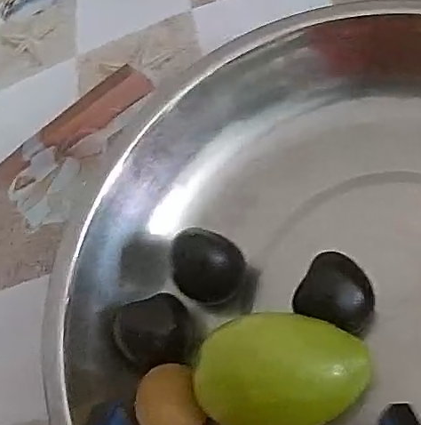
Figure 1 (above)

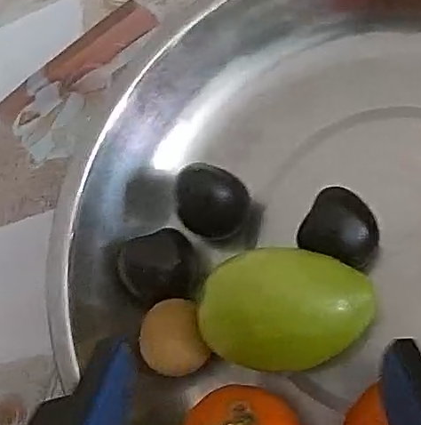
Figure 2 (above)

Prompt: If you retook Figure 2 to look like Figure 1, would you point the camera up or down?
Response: up

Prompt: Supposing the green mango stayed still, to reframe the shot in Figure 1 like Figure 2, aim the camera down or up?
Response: down

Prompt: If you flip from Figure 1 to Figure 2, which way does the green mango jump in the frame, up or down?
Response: up

